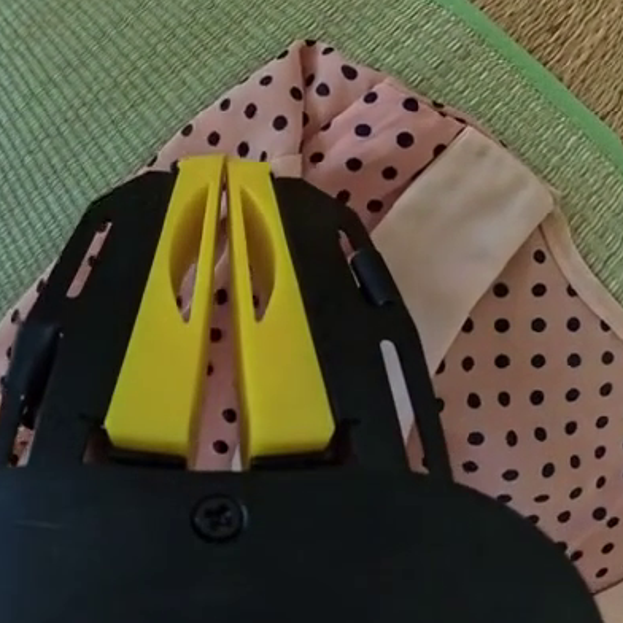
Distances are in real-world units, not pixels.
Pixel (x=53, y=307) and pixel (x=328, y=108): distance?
5.3 inches
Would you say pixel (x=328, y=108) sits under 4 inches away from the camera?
No
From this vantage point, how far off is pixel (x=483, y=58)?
7.3 inches
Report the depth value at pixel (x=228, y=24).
7.5 inches
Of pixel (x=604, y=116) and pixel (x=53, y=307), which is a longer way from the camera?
Pixel (x=604, y=116)
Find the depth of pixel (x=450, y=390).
7.4 inches
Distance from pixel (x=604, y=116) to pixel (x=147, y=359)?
9.1 inches
